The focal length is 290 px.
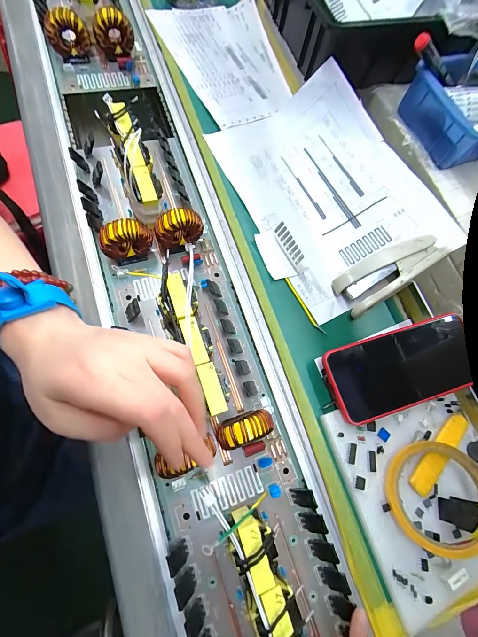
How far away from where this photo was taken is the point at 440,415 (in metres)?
0.31

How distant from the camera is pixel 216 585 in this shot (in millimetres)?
253

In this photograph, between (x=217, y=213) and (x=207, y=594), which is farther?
(x=217, y=213)

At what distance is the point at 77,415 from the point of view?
0.534 ft

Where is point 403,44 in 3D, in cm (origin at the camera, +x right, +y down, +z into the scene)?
(21.1, -35.1, 38.0)

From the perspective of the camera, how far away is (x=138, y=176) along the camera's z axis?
0.32m

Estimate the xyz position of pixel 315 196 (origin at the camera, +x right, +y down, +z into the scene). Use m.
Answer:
(0.102, -0.162, 0.391)

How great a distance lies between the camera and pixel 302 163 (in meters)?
0.41

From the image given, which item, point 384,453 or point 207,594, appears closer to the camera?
point 207,594

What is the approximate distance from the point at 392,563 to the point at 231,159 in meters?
0.48

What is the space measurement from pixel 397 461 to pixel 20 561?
1304mm

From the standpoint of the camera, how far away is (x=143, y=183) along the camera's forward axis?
31.7 cm

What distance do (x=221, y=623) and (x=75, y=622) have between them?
1.10 m

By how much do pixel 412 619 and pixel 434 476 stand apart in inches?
4.66

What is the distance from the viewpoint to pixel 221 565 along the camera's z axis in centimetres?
25.6

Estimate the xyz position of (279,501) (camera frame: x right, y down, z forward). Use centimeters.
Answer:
(3.9, 17.8, 28.1)

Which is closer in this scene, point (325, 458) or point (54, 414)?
point (54, 414)

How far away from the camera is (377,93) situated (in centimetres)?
43.7

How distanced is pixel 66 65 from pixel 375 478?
0.64 meters

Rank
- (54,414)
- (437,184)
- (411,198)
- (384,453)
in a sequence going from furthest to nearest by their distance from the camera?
(437,184)
(411,198)
(384,453)
(54,414)

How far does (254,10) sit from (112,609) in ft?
2.76

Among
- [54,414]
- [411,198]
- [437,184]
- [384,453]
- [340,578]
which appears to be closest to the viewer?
[54,414]

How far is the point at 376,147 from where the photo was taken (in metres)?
0.38
